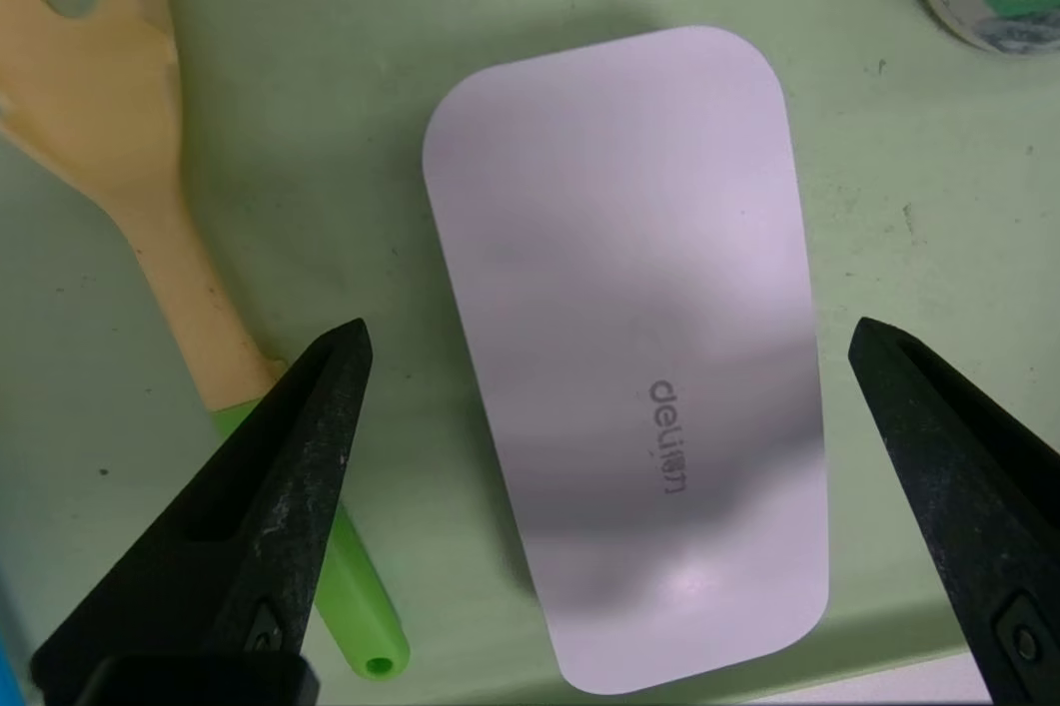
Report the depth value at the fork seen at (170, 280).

0.12 meters

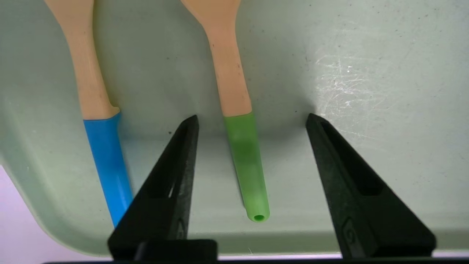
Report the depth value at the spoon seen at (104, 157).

0.11 meters

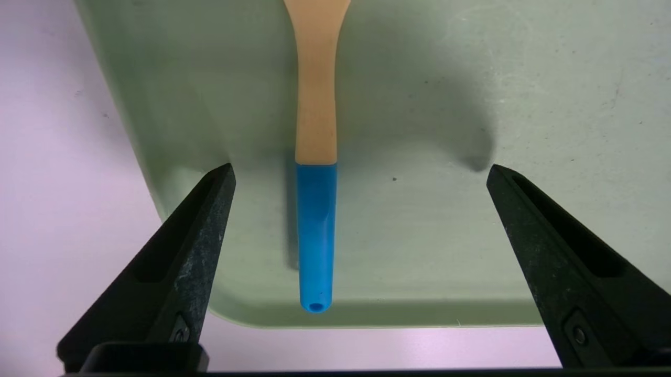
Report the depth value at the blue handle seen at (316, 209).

0.12 meters

